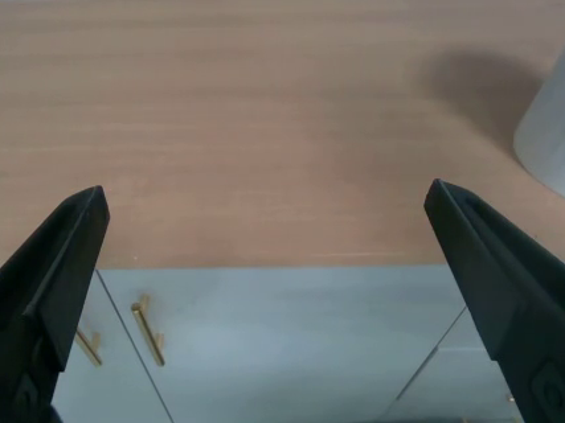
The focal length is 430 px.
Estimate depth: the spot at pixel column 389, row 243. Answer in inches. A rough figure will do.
16 inches
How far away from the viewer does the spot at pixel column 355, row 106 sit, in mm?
542 millimeters
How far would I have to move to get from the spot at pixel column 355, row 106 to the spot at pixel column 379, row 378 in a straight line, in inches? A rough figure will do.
18 inches
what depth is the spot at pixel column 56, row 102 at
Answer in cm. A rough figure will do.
51 centimeters
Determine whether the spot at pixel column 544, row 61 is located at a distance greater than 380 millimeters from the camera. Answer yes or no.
Yes
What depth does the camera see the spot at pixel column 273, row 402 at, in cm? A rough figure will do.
82 centimeters
